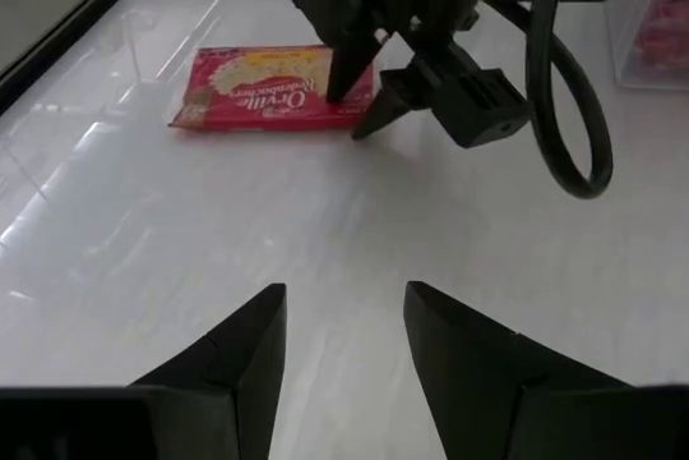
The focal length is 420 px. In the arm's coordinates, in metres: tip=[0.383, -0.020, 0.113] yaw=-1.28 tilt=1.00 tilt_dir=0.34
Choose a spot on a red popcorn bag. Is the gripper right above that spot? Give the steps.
Red popcorn bag: pixel (258, 87)
Where the gripper would land: (349, 416)
Error right in the picture: about -0.059 m
Error up in the picture: about 0.246 m
Picture right, in the arm's axes = (cos(yaw), sin(yaw)) = (cos(-1.28), sin(-1.28)) = (0.287, -0.958)
Picture up, in the arm's axes = (-sin(yaw), cos(yaw)) = (0.958, 0.287)
Move = error right * picture right + error up * picture up = -0.059 * (0.287, -0.958) + 0.246 * (0.958, 0.287) = (0.219, 0.127) m
Target = tip + move = (0.383, -0.020) + (0.219, 0.127) = (0.602, 0.107) m
Length of the move = sqrt(0.219^2 + 0.127^2) = 0.253 m
Lined up (within 0.02 m)? 0.253 >= 0.02, so no
